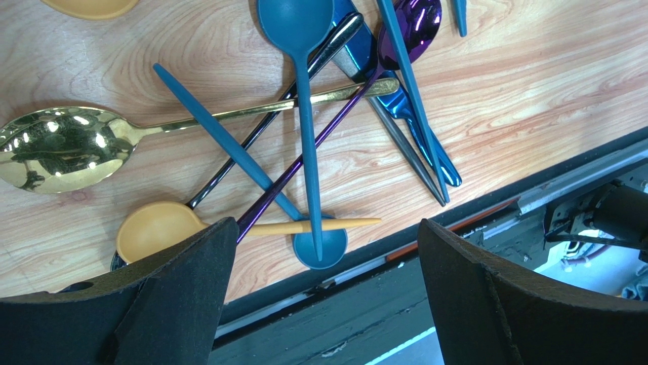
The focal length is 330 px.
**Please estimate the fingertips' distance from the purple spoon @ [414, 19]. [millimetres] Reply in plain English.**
The straight-line distance between the gripper tips and the purple spoon @ [414, 19] is 139 millimetres.

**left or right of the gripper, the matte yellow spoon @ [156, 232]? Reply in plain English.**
The matte yellow spoon @ [156, 232] lies to the gripper's left.

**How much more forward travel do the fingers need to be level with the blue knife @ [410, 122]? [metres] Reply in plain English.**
Moving straight along its axis, the tool tip reaches the level of the blue knife @ [410, 122] after 0.11 metres.

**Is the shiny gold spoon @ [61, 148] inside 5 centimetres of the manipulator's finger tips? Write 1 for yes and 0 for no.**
0

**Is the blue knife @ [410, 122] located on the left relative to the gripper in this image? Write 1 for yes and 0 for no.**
0

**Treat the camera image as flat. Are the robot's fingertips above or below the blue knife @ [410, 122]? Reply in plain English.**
The robot's fingertips appear below the blue knife @ [410, 122] in the camera image.

